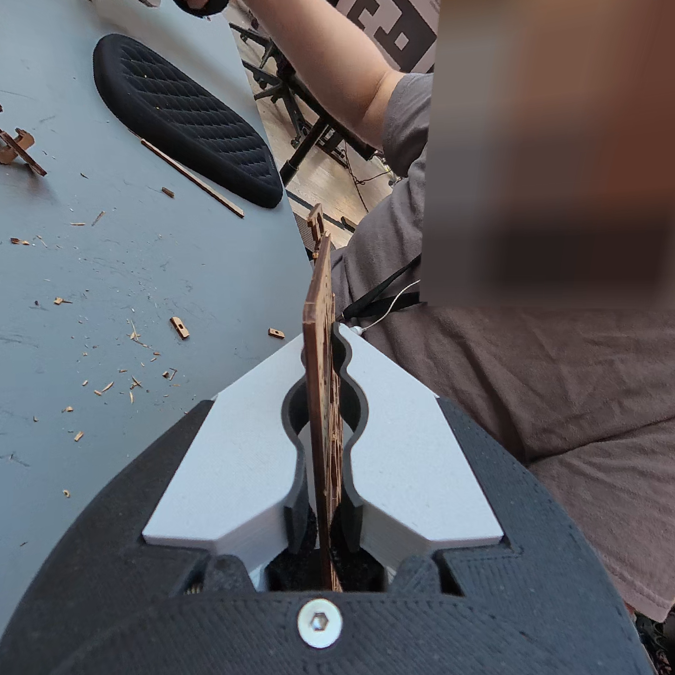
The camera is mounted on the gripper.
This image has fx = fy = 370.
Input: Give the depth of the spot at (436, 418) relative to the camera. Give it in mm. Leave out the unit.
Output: 89
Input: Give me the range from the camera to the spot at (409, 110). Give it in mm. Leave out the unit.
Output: 459
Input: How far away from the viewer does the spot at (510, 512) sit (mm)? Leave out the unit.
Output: 67
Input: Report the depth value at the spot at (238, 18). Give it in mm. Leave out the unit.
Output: 3599
